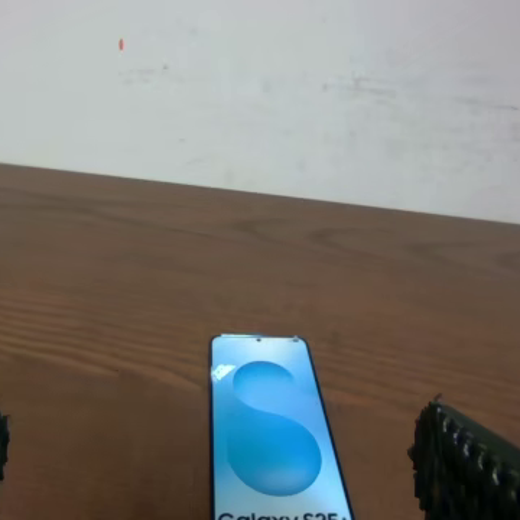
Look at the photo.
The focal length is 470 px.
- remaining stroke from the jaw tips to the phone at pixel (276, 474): 4.5 in
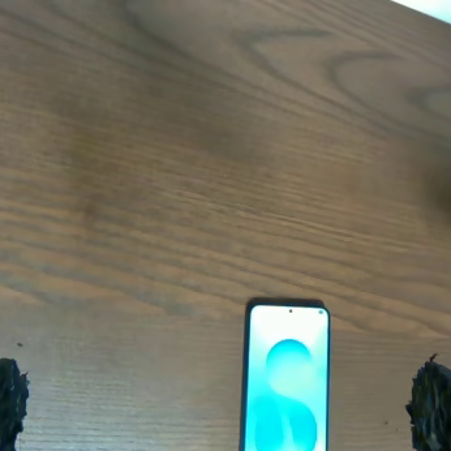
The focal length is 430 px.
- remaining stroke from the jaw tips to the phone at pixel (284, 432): 6.4 in
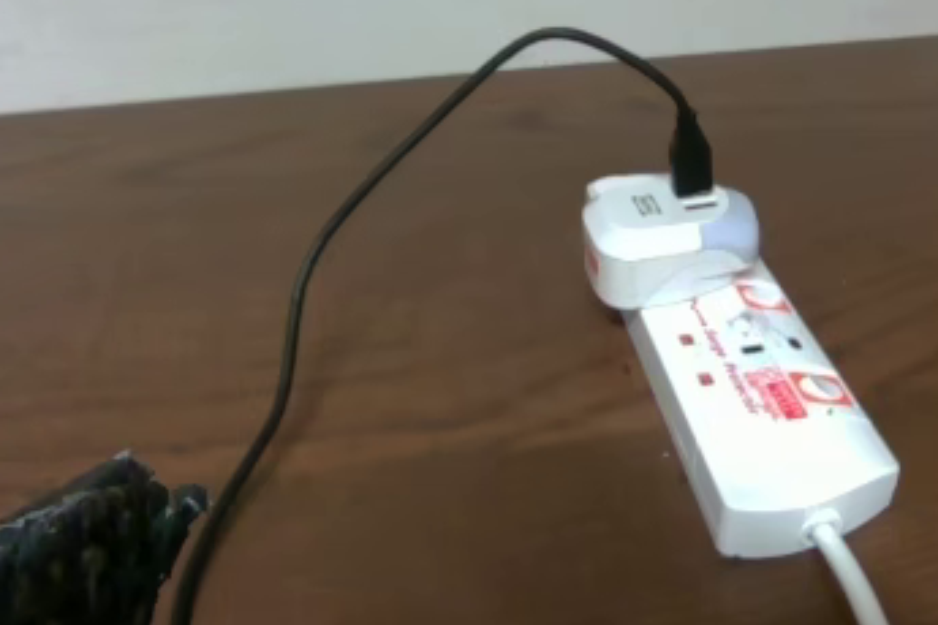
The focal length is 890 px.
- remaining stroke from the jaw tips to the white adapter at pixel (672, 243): 9.3 in
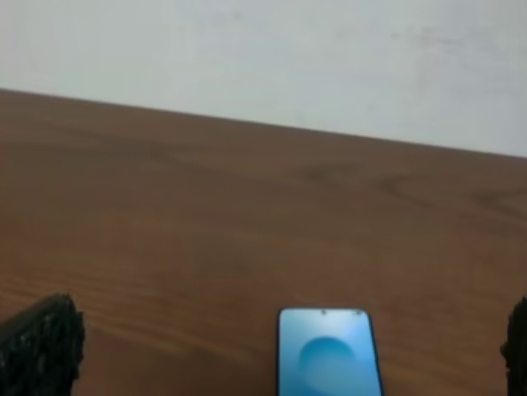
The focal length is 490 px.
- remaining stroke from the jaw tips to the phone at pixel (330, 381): 6.6 in
